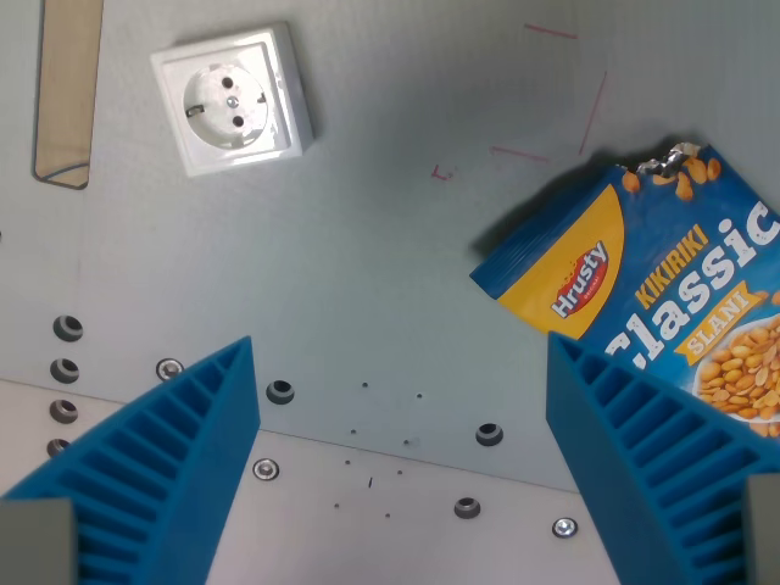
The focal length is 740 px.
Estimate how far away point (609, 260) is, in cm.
40.7
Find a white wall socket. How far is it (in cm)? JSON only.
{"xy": [232, 101], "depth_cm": 37.1}
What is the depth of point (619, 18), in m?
0.389
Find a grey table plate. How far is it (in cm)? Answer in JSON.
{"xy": [402, 233], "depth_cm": 43.8}
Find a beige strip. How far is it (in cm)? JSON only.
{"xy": [62, 92], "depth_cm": 40.3}
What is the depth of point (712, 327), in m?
0.425
